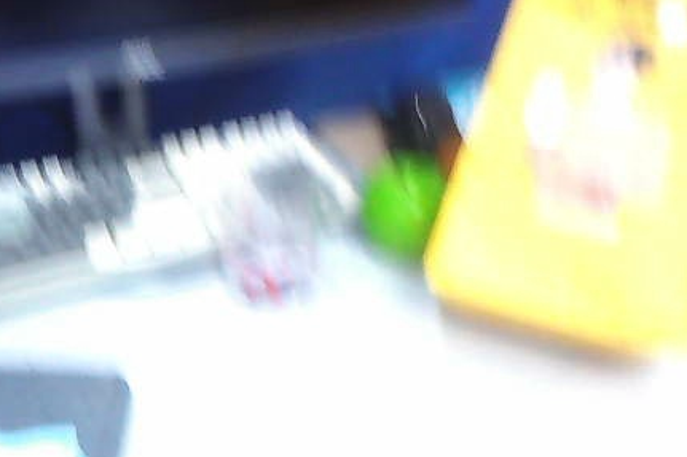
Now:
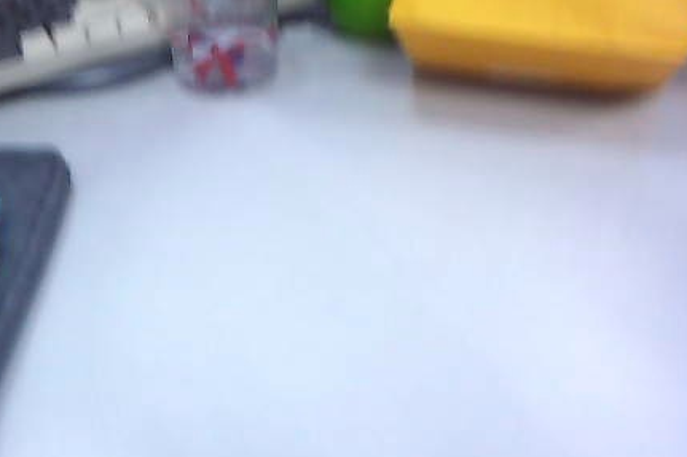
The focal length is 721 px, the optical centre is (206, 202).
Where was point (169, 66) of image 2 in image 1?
[219, 269]
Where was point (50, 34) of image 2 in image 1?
[114, 237]
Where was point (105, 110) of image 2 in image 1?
[161, 315]
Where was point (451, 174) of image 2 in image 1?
[479, 428]
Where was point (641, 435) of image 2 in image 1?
out of view
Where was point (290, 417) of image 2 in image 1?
out of view
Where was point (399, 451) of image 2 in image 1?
out of view
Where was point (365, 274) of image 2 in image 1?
out of view
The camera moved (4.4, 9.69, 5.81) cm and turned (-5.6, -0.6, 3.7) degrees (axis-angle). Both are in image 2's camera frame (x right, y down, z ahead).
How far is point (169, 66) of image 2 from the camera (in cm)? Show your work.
In image 1: (219, 269)
Lens distortion: small
Without the rotation = (219, 269) rotated by (5.6, 0.6, -3.7) degrees = (228, 197)
Shift in y = 197 - 66 = 131 px
Pixels from centre = 197 - 202 = -5 px
Depth = (focal length * move down - pixels from centre * move ahead) / shift = (721 * 9.69 - (-5) * 5.81) / 131 = (6986.49 - (-29.05)) / 131 = 7015.54 / 131 = 53.6 cm
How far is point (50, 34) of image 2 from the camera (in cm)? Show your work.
In image 1: (114, 237)
Lens distortion: small
Without the rotation = (114, 237) rotated by (5.6, 0.6, -3.7) degrees = (122, 172)
Shift in y = 172 - 34 = 138 px
Pixels from centre = 172 - 202 = -30 px
Depth = (focal length * move down - pixels from centre * move ahead) / shift = (721 * 9.69 - (-30) * 5.81) / 138 = (6986.49 - (-174.3)) / 138 = 7160.79 / 138 = 51.9 cm
